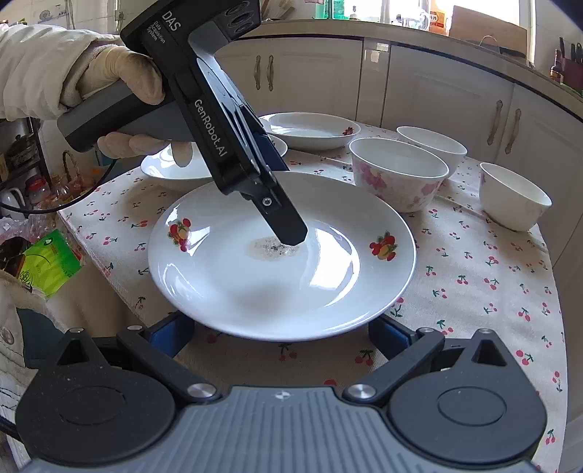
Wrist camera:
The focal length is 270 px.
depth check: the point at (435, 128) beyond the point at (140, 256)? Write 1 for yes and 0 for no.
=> 1
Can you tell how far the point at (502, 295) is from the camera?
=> Estimated at 16.7 cm.
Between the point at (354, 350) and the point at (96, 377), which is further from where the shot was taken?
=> The point at (354, 350) is the farther one.
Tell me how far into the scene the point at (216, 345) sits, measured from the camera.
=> Roughly 14.3 cm from the viewpoint.
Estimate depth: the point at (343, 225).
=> Maybe 19.6 cm.
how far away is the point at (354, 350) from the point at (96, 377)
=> approx 12.9 cm
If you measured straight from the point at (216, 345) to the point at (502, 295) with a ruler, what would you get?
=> The distance is about 22.1 cm.
